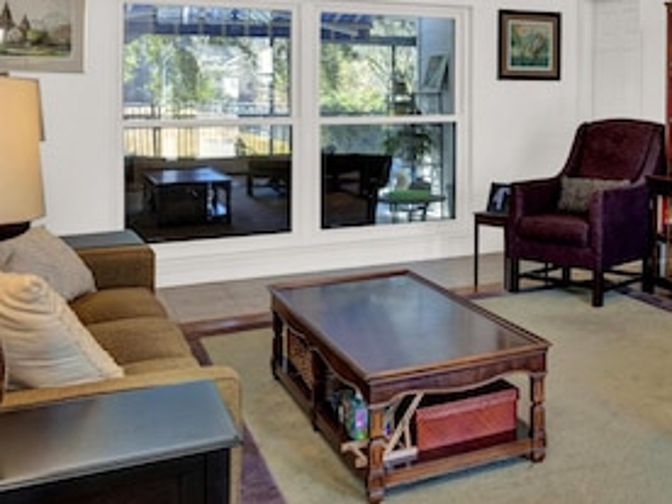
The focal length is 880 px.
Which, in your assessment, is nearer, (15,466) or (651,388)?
(15,466)

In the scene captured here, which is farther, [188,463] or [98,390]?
[98,390]

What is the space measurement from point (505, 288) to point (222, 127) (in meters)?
2.23

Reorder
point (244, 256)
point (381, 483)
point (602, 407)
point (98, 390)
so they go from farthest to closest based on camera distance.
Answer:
point (244, 256), point (602, 407), point (381, 483), point (98, 390)

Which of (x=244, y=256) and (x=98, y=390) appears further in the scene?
(x=244, y=256)

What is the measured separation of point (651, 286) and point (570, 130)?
2012 mm

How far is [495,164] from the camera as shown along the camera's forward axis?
22.1 ft

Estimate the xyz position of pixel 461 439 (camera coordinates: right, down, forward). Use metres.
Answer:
(0.43, 0.62, 3.00)

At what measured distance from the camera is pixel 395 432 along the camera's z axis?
2912mm

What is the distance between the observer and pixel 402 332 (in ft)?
10.6

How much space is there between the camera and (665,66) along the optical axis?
552cm

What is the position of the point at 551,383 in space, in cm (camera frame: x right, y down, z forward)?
(93, 57, 375)

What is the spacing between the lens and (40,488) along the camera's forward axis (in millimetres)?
1823

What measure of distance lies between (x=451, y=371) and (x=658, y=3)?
4.07 m

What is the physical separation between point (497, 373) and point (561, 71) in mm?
4444

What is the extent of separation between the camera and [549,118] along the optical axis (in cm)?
683

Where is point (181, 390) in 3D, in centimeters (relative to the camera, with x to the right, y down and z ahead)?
(-34, 32, 221)

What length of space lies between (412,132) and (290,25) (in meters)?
1.22

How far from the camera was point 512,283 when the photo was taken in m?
5.35

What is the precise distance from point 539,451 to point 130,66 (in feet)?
13.1

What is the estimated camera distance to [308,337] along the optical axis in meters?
3.34

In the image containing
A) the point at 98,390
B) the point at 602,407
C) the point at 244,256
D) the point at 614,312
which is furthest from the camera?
the point at 244,256

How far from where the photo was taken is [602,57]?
6.57m
